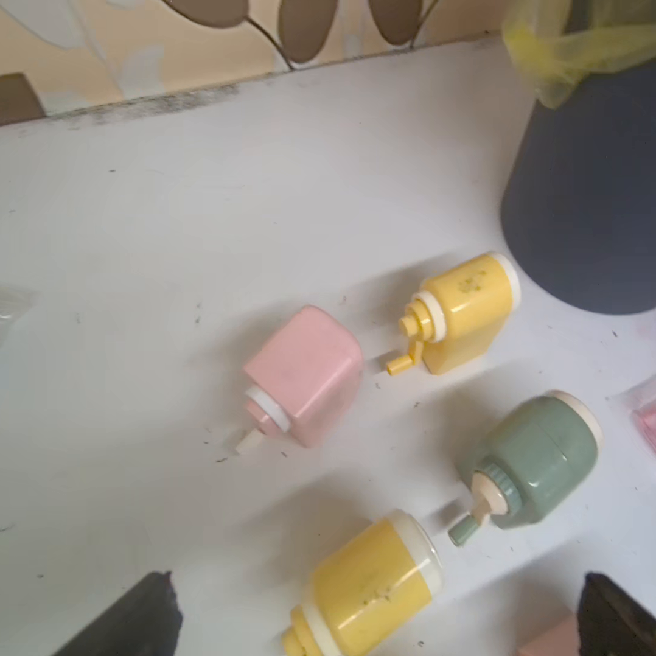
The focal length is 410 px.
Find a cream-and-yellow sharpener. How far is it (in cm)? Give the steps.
Location: (380, 579)
Opposite edges: (286, 654), (429, 539)
Size in the image = sqrt((429 - 286)^2 + (654 - 539)^2) = 184 px
Physical size: about 8.7 cm
Distance = focal length * physical size / size in the image = 410 * 8.7 / 184 = 19.4 cm
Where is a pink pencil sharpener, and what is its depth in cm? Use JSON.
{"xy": [303, 371], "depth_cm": 24.4}
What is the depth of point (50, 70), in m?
0.412
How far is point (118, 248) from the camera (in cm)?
36.2
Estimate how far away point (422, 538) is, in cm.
21.0
